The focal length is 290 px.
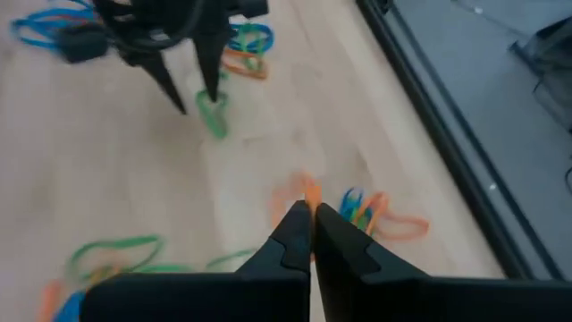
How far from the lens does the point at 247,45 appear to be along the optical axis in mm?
395

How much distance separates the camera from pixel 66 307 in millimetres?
234

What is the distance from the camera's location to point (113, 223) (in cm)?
26.9

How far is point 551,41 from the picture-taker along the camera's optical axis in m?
1.951

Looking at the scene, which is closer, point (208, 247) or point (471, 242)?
point (208, 247)

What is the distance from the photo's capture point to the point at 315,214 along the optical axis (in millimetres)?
94

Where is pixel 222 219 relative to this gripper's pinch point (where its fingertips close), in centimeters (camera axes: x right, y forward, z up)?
(-7.6, 18.2, -3.9)

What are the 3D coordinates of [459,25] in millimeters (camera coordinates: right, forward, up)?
(1176, 1956, 930)

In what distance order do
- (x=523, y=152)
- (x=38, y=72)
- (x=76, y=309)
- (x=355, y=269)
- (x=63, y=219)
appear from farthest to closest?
(x=523, y=152) → (x=38, y=72) → (x=63, y=219) → (x=76, y=309) → (x=355, y=269)

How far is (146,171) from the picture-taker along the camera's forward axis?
0.973 feet

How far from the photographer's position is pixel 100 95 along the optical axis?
1.056 feet

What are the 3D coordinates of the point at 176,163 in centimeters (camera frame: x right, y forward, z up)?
(-11.7, 30.7, -0.1)

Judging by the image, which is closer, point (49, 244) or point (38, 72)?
point (49, 244)

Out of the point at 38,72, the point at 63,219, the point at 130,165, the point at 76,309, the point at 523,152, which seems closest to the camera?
the point at 76,309

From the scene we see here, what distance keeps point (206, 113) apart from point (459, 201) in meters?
0.328

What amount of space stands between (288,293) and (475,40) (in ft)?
7.900

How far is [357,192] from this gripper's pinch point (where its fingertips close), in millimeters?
238

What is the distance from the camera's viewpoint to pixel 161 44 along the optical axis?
0.799 feet

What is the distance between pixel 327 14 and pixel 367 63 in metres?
0.108

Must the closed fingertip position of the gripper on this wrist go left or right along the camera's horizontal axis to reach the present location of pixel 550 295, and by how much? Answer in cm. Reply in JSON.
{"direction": "right", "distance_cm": 2.2}

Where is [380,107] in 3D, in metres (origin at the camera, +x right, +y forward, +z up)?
(0.129, 0.400, 0.075)

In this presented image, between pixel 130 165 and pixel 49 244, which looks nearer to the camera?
pixel 49 244

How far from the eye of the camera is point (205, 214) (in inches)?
11.43

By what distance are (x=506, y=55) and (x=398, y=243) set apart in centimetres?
221.7

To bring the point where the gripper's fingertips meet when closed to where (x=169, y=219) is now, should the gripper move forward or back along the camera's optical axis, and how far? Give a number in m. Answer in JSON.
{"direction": "forward", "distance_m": 0.172}

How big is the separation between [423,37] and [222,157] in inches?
76.13

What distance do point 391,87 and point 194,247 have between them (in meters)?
0.340
